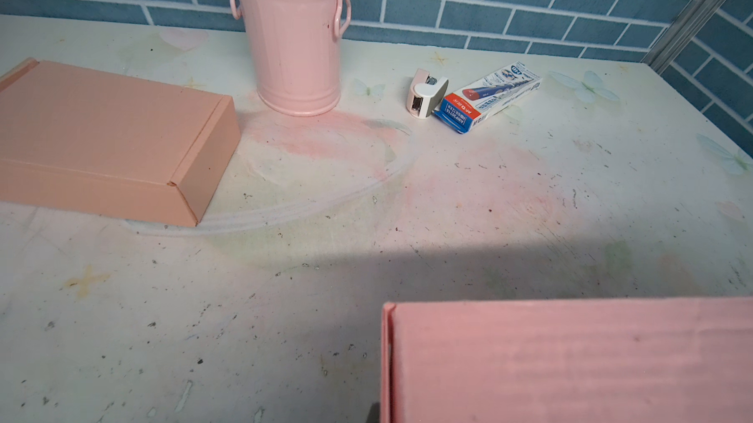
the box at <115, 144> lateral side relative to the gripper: Left.
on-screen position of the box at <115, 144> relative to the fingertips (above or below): Above.
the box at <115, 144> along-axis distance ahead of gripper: 15 centimeters.
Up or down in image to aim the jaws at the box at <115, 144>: Up.
